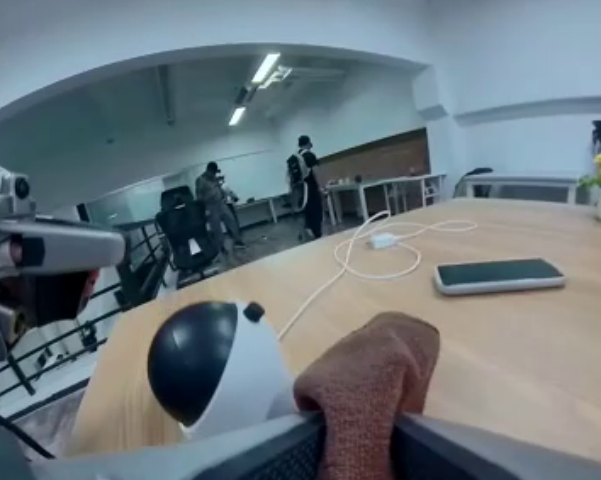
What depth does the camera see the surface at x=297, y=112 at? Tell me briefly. Around 20.1 ft.
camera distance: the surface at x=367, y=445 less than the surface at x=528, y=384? yes
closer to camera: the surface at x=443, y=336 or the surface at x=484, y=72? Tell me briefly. Closer: the surface at x=443, y=336
